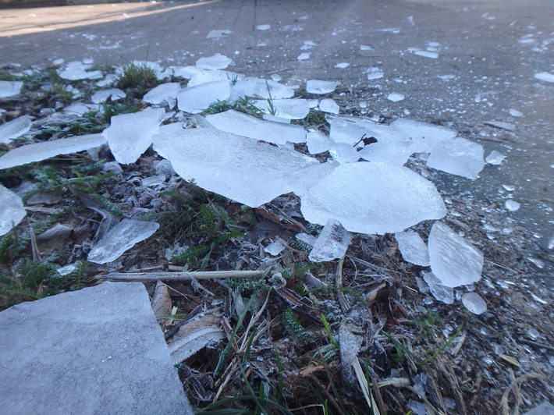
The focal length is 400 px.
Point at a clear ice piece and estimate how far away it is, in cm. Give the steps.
Position in the image: (373, 198)
Edges: (303, 198), (442, 200)
Size in pixels = √((442 − 303)² + (200 − 198)²) = 139 px
Physical size ≈ 14.4 cm
Distance from the camera = focal length × physical size / size in pixels = 400 × 14.4 / 139 = 41.4 cm
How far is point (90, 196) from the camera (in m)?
0.450
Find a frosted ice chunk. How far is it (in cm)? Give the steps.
Position in the image: (232, 164)
Edges: (154, 145), (299, 175)
Size in pixels = √((299 − 154)² + (175 − 145)²) = 148 px
Physical size ≈ 16.5 cm
Distance from the camera = focal length × physical size / size in pixels = 400 × 16.5 / 148 = 44.6 cm
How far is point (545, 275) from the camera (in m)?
0.377
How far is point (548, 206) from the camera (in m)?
0.444
